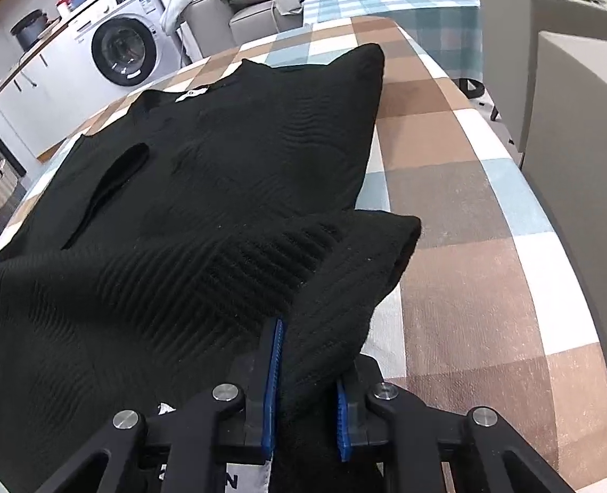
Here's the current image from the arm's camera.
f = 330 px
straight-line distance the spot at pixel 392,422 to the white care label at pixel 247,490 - 8 cm
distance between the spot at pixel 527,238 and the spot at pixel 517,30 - 62 cm
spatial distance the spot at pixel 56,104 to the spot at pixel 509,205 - 282 cm
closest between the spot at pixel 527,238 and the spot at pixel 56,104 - the spot at pixel 527,238
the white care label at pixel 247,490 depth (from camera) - 10 cm
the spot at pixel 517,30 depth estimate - 45 cm
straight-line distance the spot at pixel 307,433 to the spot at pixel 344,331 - 4 cm
